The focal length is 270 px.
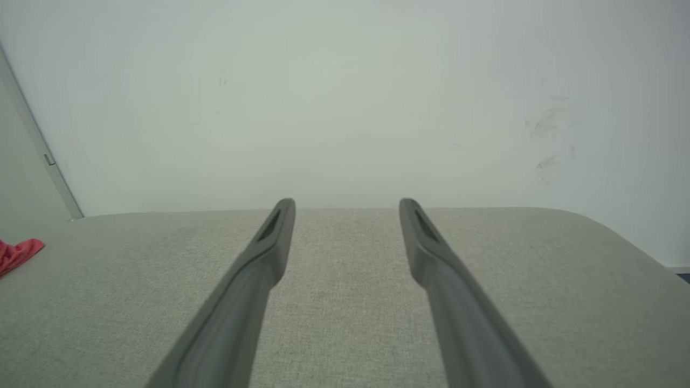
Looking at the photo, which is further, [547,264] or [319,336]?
[547,264]

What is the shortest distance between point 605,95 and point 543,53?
0.168 meters

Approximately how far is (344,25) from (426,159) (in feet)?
1.145

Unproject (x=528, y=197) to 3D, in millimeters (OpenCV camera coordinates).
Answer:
(456, 18, 637)

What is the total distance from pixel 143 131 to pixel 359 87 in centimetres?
60.5

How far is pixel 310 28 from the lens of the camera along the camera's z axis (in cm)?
56.5

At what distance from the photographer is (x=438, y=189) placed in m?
0.664

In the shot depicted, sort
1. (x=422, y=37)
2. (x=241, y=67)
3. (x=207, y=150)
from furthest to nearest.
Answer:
(x=207, y=150), (x=241, y=67), (x=422, y=37)

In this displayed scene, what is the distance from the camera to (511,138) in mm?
592

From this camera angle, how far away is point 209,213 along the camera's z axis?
0.553 m

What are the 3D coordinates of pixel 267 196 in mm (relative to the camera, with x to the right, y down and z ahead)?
(-213, 17, 742)

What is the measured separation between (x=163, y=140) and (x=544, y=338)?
2.894ft

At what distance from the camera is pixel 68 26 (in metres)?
0.628

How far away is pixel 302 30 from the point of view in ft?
1.866

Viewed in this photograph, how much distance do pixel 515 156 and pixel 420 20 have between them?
370 millimetres

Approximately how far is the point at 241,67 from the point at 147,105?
11.58 inches

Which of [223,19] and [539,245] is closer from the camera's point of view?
[539,245]

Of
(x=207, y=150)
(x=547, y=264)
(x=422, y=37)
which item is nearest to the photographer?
(x=547, y=264)

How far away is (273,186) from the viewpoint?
726 mm

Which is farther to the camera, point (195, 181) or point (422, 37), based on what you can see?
point (195, 181)

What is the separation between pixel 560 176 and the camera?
1.991ft

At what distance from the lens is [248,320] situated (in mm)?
66

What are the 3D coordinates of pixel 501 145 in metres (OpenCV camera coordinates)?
(0.365, -0.104, 0.601)
